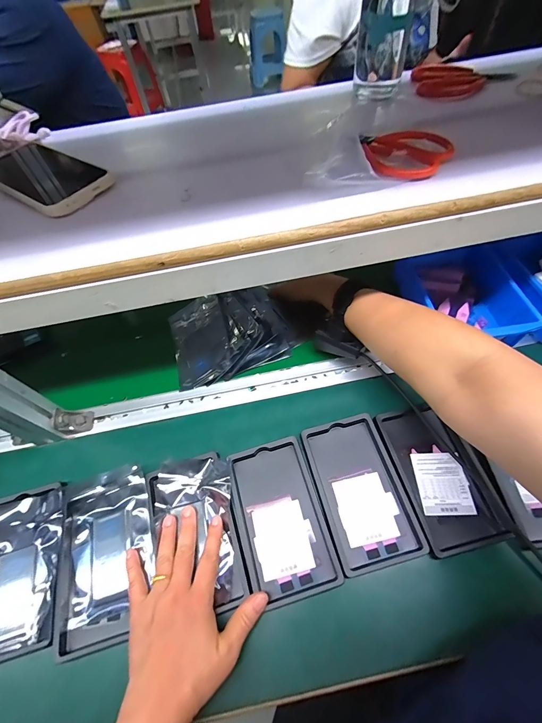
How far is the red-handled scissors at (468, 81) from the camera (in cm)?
41.6
